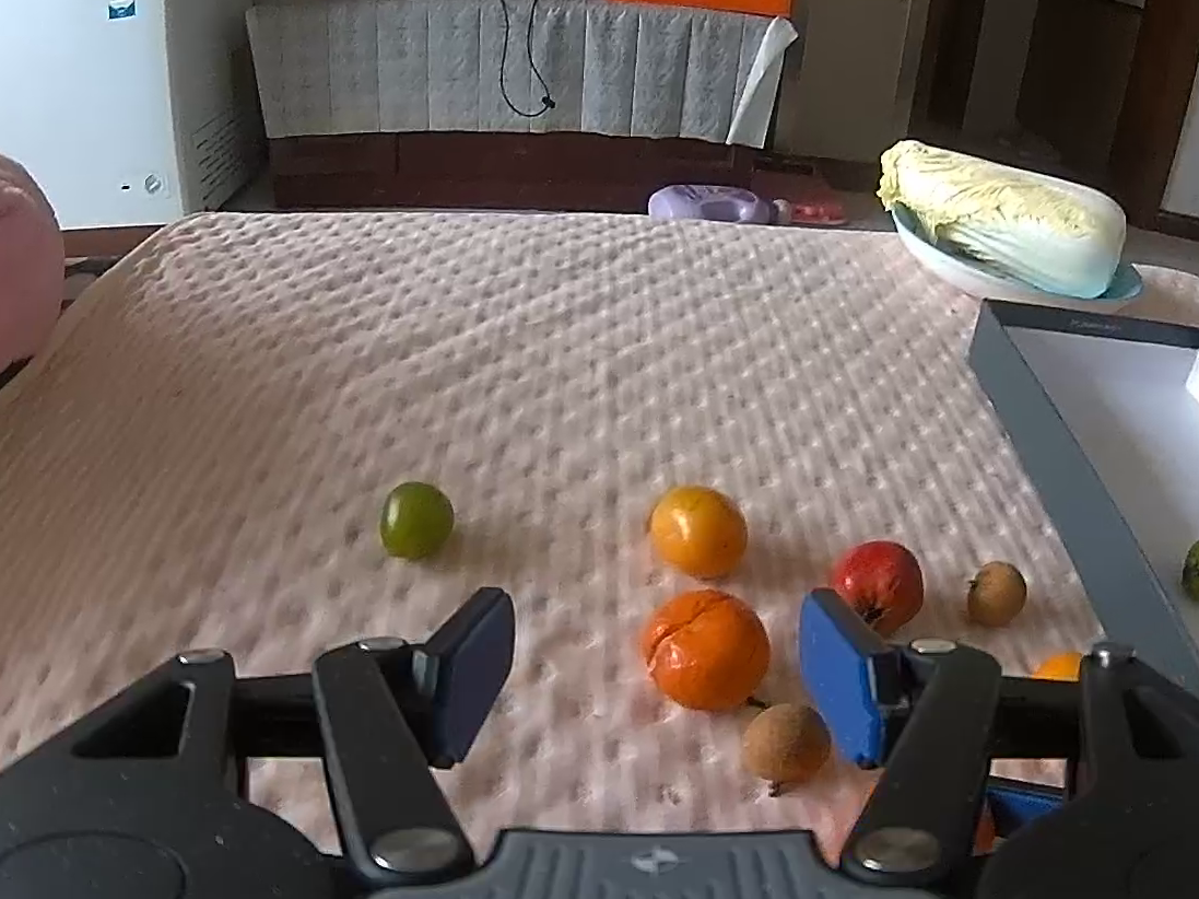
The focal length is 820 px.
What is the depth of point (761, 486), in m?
0.355
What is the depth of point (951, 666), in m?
0.099
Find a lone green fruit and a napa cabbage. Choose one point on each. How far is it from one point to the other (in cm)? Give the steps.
Lone green fruit: pixel (418, 518), depth ≈ 29.0 cm
Napa cabbage: pixel (1006, 229), depth ≈ 54.7 cm
Offset across the image ≈ 38.3 cm
Depth offset = 54.7 - 29.0 = 25.7 cm
Total distance = √(offset across the image² + depth offset²) = √(38.3² + 25.7²) = 46.1 cm
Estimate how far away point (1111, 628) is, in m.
0.283
